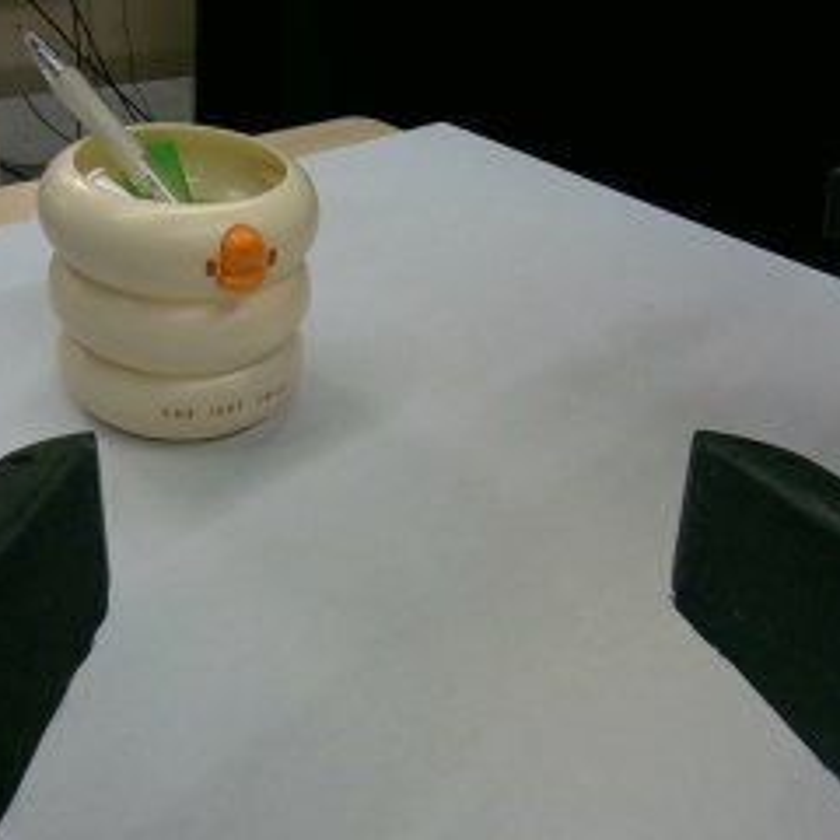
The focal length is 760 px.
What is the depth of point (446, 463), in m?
0.314
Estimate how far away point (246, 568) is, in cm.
25.8
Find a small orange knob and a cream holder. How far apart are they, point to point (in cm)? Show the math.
Small orange knob: at (239, 260), depth: about 24.9 cm
Cream holder: at (176, 278), depth: about 25.1 cm
Gap in the image plane: about 2.2 cm
Depth gap = 25.1 - 24.9 = 0.2 cm
Total distance = sqrt(gap in the image plane^2 + depth gap^2) = sqrt(2.2^2 + 0.2^2) = 2.2 cm
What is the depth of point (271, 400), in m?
0.306
